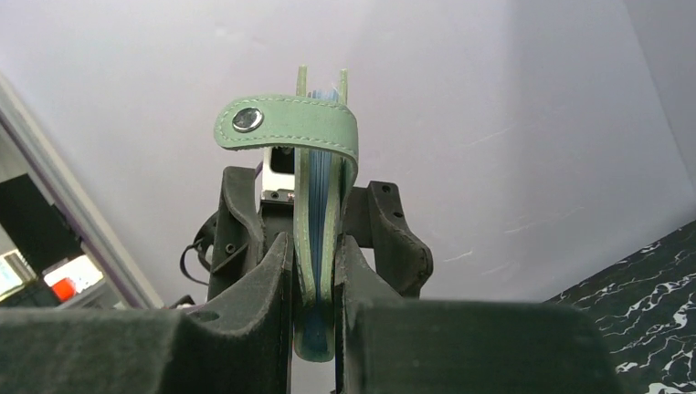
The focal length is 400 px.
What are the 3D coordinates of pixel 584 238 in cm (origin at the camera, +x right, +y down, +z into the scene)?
(46.8, 8.2, 79.0)

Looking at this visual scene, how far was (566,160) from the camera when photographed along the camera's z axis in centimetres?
75.9

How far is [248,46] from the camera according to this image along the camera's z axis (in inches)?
26.80

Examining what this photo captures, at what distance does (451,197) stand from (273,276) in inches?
27.18

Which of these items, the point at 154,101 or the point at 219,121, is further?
the point at 154,101

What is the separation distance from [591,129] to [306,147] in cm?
79.7

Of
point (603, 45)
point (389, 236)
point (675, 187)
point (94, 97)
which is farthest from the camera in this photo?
point (675, 187)

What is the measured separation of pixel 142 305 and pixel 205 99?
39.3 centimetres

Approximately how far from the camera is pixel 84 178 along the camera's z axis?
701 millimetres

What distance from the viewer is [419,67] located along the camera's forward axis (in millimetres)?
708

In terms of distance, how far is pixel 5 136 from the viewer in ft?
2.141

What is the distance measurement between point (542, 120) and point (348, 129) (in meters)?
0.721

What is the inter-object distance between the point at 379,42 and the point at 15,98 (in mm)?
640

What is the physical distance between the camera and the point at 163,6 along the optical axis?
2.167ft

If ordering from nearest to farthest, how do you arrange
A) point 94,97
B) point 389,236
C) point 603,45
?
point 389,236
point 94,97
point 603,45

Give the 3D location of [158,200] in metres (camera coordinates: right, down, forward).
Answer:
(-0.349, 0.006, 0.719)

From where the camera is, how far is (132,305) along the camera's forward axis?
71.1 cm

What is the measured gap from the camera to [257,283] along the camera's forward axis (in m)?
0.094

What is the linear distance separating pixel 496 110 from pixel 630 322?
0.406 meters

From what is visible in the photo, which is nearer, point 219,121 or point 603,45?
point 219,121

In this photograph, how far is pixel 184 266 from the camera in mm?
745

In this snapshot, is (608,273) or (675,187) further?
(675,187)

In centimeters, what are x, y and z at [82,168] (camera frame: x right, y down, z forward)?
(-47.9, -5.2, 69.8)
